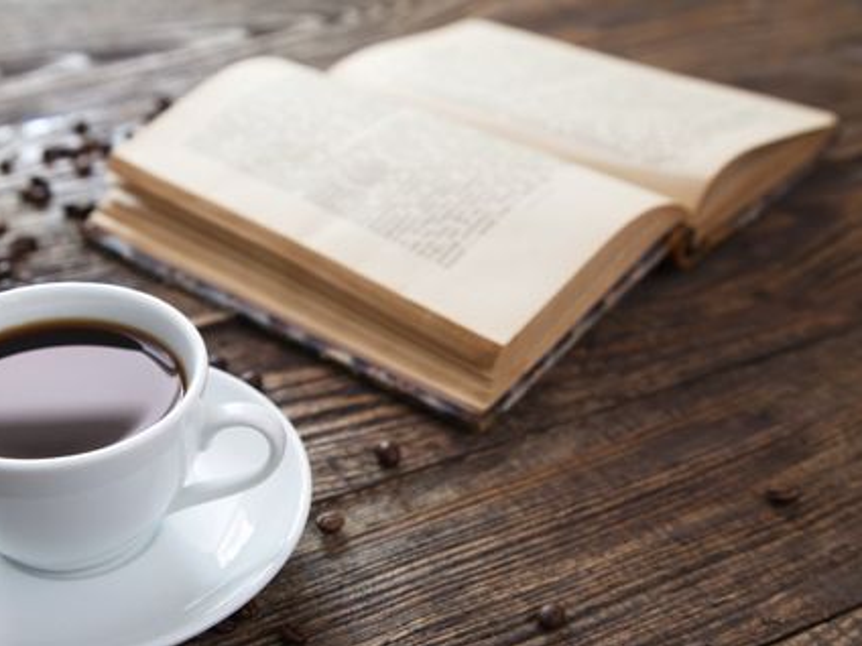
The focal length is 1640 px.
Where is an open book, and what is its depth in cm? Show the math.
Location: (448, 198)
Opposite edges: (100, 222), (814, 155)
Span in pixels = sqrt((814 - 100)^2 + (222 - 155)^2) = 717 px
True span: about 28.4 cm
Depth = focal length * true span / span in pixels = 1640 * 28.4 / 717 = 65.0 cm
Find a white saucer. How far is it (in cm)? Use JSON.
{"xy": [45, 612], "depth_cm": 48.0}
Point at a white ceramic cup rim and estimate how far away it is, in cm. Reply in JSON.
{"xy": [47, 462], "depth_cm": 45.2}
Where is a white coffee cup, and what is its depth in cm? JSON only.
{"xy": [80, 482], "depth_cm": 45.6}
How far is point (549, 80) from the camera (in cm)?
75.2
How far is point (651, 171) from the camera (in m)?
0.668
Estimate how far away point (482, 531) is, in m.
0.539
